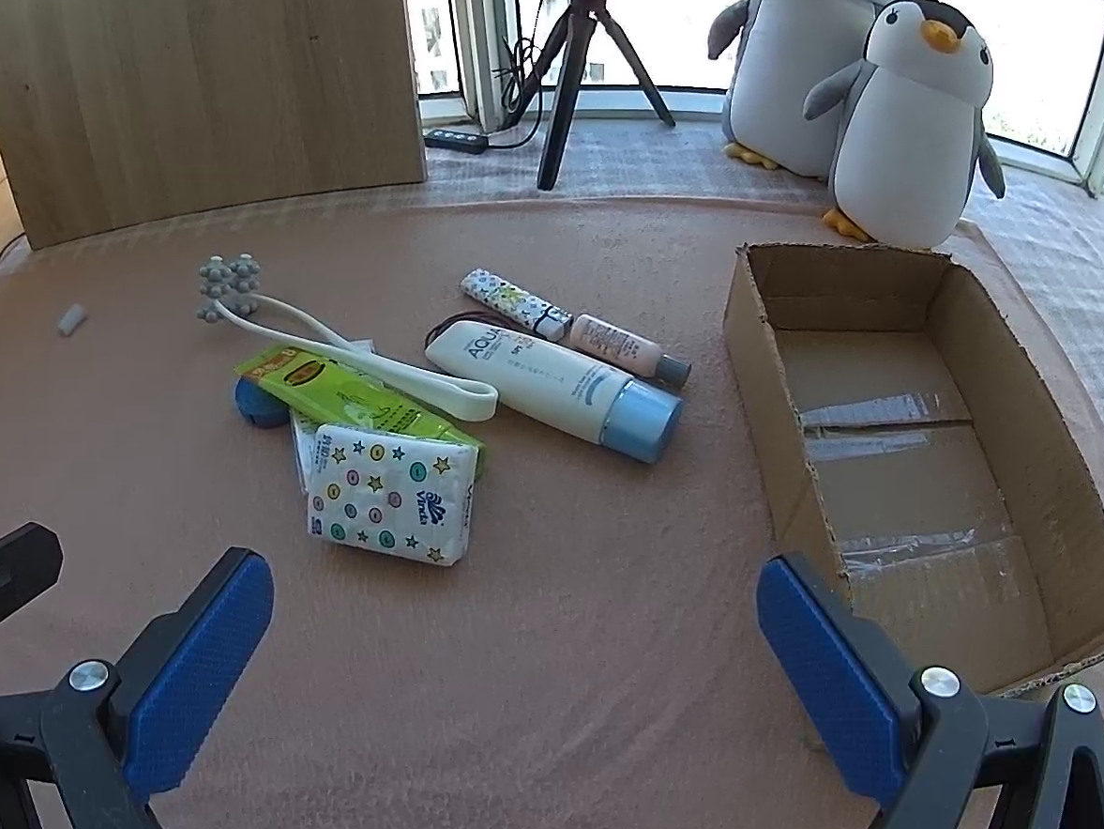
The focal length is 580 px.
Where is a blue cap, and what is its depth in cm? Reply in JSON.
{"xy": [642, 419], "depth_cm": 28.0}
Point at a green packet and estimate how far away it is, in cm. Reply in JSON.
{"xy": [324, 390], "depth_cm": 31.1}
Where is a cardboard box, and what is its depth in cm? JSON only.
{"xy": [923, 466], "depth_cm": 26.7}
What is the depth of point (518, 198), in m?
0.475
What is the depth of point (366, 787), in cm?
19.5
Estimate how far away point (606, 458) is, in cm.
29.9
